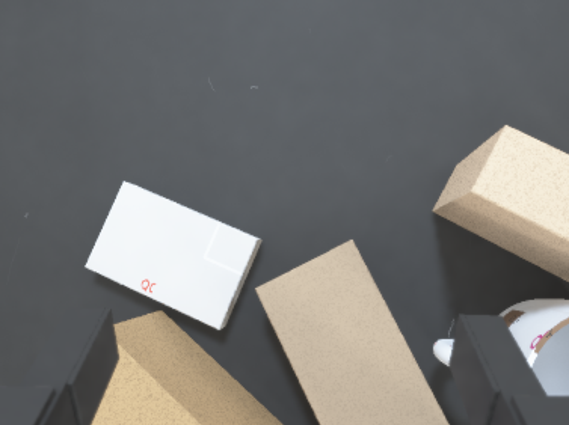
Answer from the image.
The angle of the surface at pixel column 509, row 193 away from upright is 90 degrees.
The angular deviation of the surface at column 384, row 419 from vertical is 90 degrees.
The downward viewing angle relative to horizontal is 81 degrees.
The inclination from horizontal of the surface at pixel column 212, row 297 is 0 degrees.
